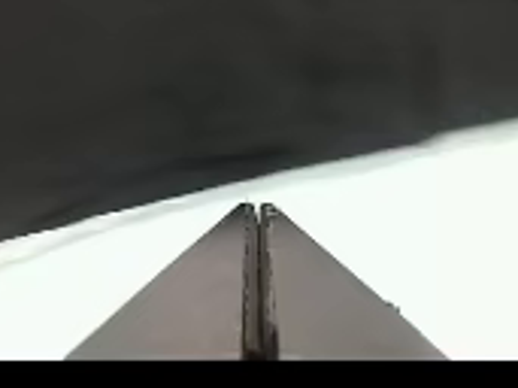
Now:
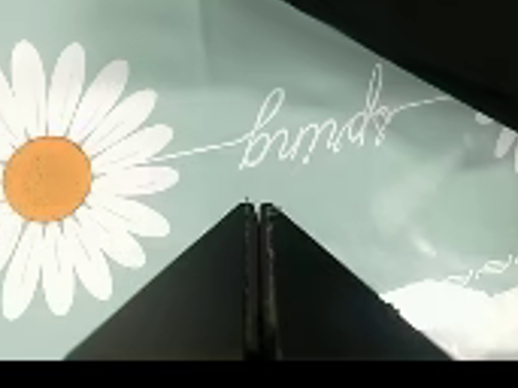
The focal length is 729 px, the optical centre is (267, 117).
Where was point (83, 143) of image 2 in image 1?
out of view
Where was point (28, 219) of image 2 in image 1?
out of view
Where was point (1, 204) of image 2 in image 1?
out of view
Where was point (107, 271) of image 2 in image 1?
out of view
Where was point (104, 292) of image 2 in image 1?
out of view
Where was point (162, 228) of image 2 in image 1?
out of view
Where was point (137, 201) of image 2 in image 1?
out of view
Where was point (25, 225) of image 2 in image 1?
out of view
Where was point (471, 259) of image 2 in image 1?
out of view
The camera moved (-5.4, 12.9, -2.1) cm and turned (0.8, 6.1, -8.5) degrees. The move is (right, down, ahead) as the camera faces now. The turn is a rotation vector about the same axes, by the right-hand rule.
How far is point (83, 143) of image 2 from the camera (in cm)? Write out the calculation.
In image 1: out of view, so can't triangulate
Depth ≈ 32.0 cm
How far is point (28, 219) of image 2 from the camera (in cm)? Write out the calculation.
In image 1: out of view, so can't triangulate
Depth ≈ 31.2 cm
